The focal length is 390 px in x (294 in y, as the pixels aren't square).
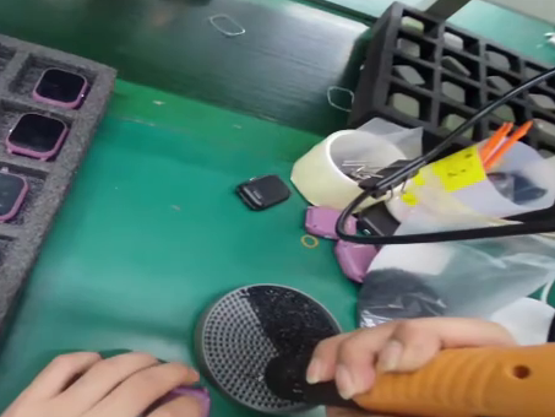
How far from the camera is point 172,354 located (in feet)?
0.881

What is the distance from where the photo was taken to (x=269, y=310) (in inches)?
12.15

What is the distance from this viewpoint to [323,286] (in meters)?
0.366

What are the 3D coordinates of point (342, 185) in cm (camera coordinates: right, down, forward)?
(5.0, -2.5, 37.5)

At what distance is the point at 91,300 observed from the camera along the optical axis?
0.258 metres

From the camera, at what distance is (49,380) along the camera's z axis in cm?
18.8

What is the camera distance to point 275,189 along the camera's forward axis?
0.377m

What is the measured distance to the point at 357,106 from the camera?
51.6 cm

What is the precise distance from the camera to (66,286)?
0.253m

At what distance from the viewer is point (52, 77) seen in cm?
29.1
